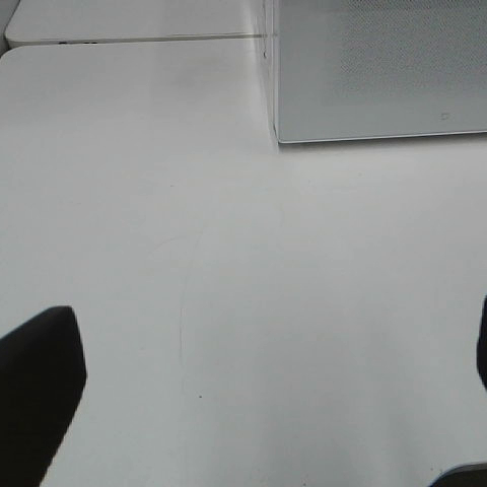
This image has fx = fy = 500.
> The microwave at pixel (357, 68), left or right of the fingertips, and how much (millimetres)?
76 mm right
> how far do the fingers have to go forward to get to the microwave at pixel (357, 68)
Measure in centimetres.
38.7 cm
